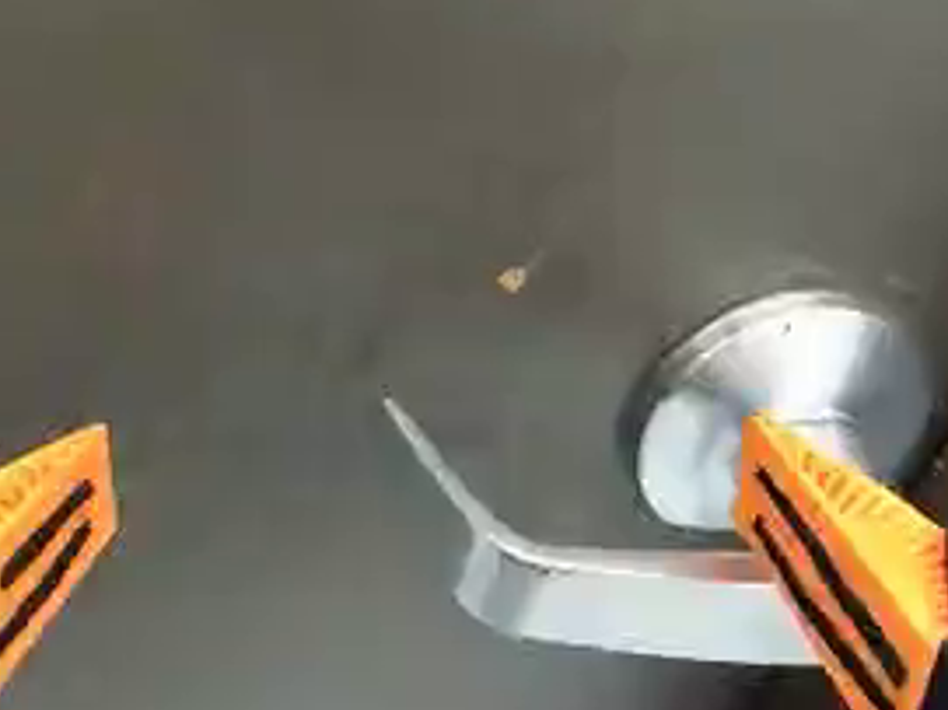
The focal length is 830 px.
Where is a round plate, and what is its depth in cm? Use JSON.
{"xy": [816, 361], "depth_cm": 21.7}
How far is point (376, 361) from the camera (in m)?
0.212
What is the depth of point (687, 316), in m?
0.218
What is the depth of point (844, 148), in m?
0.199
